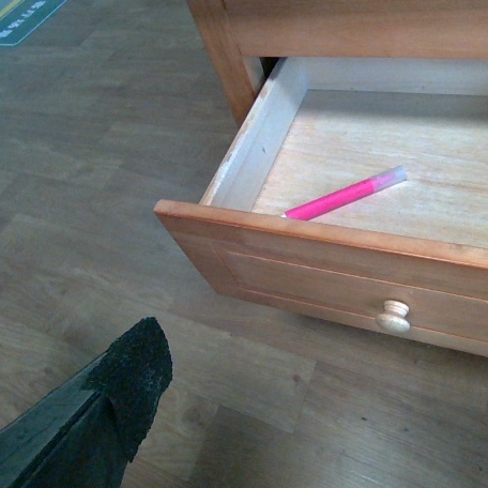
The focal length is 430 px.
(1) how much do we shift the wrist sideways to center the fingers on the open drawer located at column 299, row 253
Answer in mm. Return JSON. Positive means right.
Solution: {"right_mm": -1}
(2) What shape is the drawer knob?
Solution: Rounded, like a mushroom
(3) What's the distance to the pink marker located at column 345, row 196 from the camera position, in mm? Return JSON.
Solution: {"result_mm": 423}
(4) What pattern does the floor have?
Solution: The floor has a wood-grain plank pattern.
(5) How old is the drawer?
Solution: The photo doesn't show how old the drawer is.
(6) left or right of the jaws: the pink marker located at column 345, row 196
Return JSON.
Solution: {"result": "right"}
